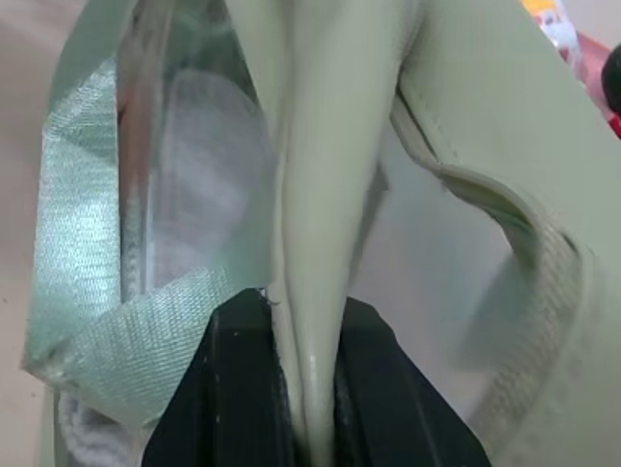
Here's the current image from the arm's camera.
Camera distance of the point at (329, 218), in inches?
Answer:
3.2 in
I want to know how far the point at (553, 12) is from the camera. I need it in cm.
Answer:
46.7 cm
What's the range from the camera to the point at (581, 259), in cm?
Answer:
8.8 cm
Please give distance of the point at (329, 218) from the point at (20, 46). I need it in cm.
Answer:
28.7 cm
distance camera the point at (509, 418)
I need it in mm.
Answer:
81 mm
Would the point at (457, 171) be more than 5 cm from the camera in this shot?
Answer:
yes
